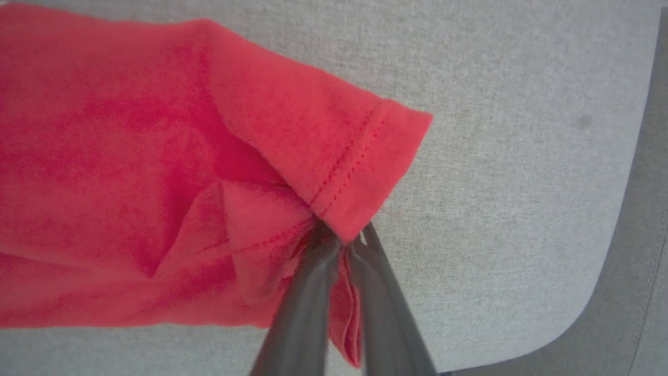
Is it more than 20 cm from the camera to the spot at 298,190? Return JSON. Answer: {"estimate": false}
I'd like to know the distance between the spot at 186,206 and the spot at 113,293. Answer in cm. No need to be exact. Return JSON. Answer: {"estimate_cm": 6}
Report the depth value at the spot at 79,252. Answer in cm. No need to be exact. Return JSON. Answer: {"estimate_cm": 10}
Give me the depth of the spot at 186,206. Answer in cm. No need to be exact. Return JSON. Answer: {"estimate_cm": 11}
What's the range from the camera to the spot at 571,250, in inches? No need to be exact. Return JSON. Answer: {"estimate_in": 7}
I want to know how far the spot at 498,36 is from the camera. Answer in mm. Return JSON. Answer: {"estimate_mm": 122}
